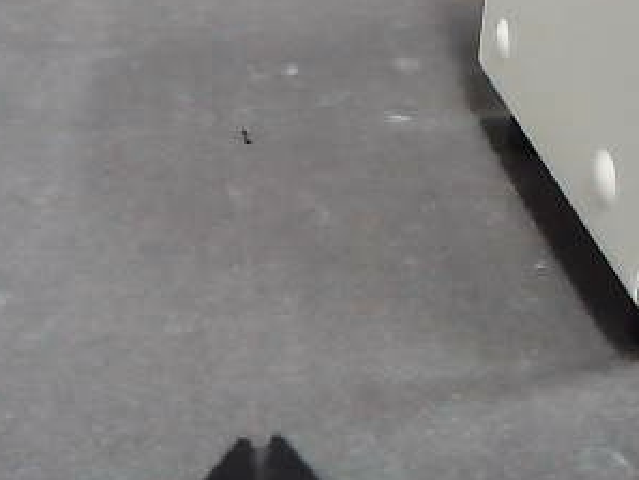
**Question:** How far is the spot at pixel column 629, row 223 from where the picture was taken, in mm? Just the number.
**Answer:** 307

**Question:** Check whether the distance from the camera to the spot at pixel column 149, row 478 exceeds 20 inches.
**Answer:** No.

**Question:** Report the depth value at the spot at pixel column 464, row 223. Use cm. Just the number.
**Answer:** 40.4

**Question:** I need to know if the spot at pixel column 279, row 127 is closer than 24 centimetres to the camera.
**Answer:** No.

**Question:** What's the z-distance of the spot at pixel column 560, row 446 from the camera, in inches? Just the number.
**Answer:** 11.7

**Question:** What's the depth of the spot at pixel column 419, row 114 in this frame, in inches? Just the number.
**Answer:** 19.4

